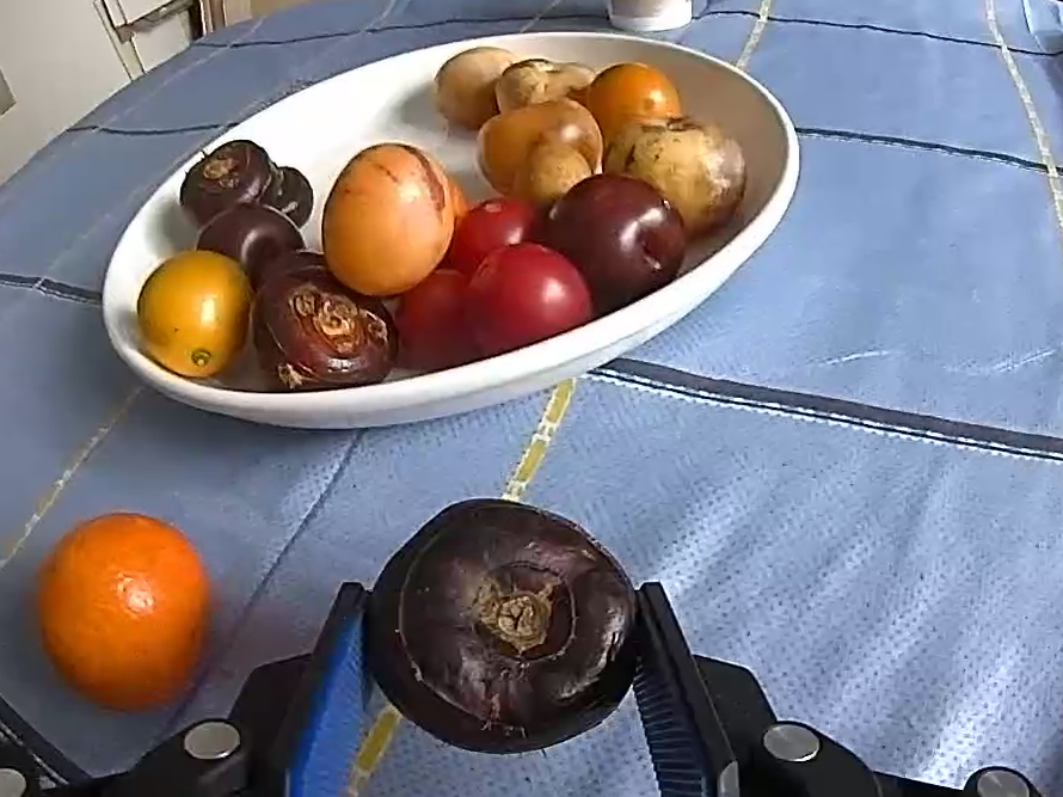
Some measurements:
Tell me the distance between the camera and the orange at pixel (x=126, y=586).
14.3 centimeters
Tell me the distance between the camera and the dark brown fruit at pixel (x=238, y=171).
25.3 centimeters
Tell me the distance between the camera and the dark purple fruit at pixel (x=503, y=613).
10.9 centimeters
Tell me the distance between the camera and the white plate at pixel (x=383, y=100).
34.2 centimeters
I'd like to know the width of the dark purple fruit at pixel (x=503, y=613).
4.1 centimeters
